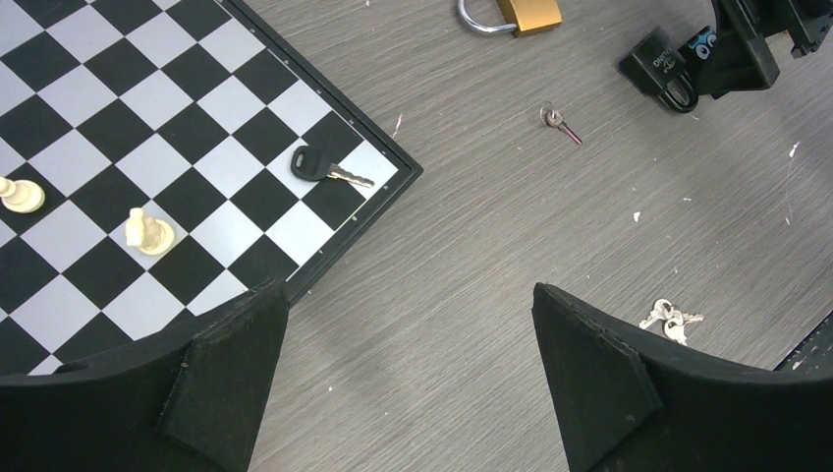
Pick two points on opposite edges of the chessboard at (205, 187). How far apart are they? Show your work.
Real size ≈ 25.0 cm
Opposite edges: (41, 187), (407, 187)
Size in pixels = 407 - 41 = 366 px
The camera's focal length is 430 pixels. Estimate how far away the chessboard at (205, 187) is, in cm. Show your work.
Depth = focal length · real size / size in pixels = 430 · 25.0 / 366 = 29.4 cm
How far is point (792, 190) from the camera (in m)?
0.46
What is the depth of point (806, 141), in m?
0.48
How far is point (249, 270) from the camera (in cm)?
29.7
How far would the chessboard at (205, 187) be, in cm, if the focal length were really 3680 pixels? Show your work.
Depth = focal length · real size / size in pixels = 3680 · 25.0 / 366 = 251.4 cm
